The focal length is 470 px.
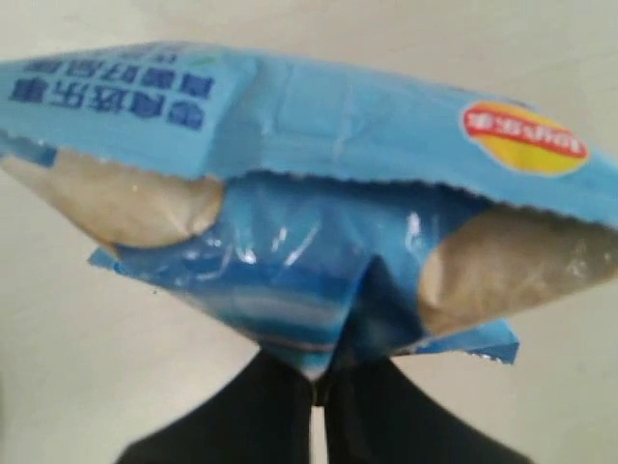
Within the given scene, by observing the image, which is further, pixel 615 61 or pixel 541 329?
pixel 541 329

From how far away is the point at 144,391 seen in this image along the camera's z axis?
16.3 centimetres

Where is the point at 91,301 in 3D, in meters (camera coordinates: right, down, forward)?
(-0.069, 0.028, 0.153)

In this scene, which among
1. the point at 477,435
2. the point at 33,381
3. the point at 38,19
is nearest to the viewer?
the point at 477,435

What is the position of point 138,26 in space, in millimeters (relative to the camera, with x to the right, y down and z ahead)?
(-48, -52, 135)

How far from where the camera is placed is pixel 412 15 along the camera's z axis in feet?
0.460

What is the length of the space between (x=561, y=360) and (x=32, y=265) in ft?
0.591

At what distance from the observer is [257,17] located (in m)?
0.137

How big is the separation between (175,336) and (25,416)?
58mm

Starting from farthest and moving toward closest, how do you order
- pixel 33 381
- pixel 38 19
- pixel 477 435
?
pixel 33 381 → pixel 38 19 → pixel 477 435

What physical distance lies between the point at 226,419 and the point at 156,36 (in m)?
0.111

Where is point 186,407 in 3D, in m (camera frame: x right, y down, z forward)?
(-0.042, 0.067, 0.165)

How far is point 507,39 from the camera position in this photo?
143 mm

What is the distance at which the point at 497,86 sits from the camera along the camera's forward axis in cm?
14.6

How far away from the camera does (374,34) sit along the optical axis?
5.53 inches

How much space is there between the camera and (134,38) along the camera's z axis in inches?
5.35

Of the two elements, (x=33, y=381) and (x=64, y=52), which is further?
(x=33, y=381)

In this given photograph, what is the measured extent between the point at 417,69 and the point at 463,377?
107mm

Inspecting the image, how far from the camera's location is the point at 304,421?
0.064 m

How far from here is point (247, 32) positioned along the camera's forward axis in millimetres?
138

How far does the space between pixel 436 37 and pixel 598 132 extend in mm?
60

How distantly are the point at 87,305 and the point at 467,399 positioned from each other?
13.5 cm

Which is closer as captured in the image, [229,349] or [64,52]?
[64,52]
